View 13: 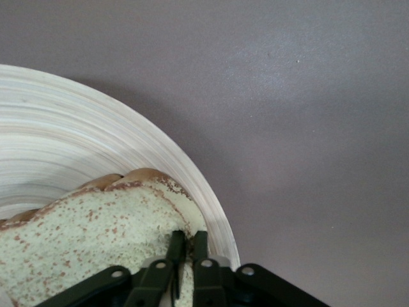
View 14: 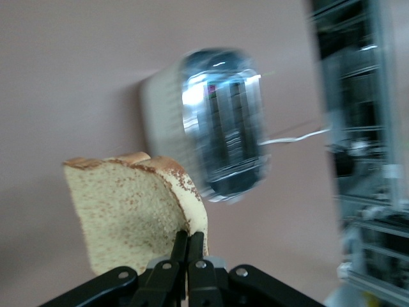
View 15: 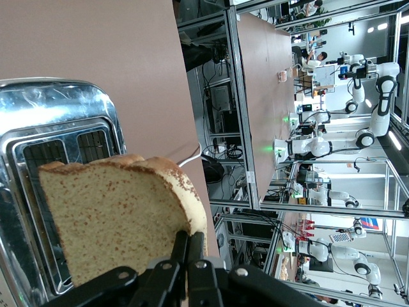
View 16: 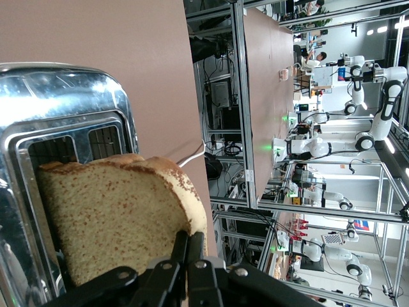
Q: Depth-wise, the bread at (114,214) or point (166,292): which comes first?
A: Point (166,292)
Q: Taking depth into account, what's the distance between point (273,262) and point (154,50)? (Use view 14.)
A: 26.7 inches
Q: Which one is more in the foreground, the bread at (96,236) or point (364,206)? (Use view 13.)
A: The bread at (96,236)
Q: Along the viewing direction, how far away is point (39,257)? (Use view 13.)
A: 5.8 inches
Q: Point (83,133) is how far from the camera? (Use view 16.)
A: 8.4 inches
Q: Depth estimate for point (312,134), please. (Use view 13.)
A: 7.9 inches
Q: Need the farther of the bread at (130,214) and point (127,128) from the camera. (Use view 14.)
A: Point (127,128)
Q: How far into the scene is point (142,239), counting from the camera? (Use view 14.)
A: 7.3 inches
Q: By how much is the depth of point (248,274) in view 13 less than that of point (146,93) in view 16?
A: 18.0 inches
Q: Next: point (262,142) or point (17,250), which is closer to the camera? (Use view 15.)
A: Point (17,250)
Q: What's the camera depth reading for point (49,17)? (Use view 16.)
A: 14.1 inches
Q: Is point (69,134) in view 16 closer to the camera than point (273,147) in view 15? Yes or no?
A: Yes
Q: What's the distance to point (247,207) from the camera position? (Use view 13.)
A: 8.0 inches
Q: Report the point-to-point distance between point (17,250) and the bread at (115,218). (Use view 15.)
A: 4.1 inches
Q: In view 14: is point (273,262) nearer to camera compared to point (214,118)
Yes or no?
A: No
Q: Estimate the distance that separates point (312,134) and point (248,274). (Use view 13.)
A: 5.3 inches
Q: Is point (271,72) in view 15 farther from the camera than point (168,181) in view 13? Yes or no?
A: Yes
